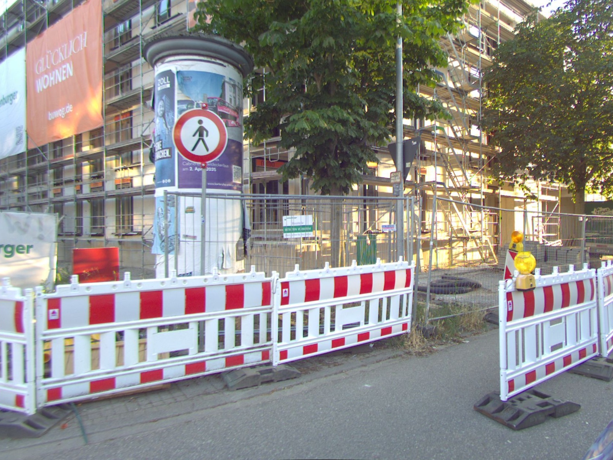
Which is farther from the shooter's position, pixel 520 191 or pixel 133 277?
pixel 520 191

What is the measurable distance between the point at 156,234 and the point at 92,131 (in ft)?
60.3

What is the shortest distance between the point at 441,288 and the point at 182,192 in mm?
6819

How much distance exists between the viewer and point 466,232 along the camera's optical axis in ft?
58.9

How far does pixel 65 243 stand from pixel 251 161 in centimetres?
1535

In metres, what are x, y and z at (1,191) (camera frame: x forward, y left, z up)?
(29.00, 22.36, 2.72)

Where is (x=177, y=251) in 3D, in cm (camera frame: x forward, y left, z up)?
(553, 183, -29)

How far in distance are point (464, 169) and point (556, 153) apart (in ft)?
16.8

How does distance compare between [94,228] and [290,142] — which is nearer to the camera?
[290,142]

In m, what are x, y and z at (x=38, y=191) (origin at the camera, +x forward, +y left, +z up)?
(25.67, 17.46, 2.44)

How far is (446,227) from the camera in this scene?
17184mm

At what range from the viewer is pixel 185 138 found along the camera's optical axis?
427 cm

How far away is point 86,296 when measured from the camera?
27.9ft

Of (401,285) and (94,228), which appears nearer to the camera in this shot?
(401,285)

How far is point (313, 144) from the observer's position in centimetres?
685

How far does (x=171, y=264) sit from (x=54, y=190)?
77.0 feet

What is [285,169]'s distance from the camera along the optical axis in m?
7.35

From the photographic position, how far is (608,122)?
12763 millimetres

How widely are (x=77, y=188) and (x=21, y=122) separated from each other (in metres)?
6.18

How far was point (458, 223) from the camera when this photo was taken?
17724mm

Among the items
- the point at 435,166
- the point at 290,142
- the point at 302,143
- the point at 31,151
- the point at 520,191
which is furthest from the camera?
the point at 31,151

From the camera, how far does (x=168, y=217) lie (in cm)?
486

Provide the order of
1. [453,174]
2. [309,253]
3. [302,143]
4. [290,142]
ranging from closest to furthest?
[302,143]
[290,142]
[309,253]
[453,174]
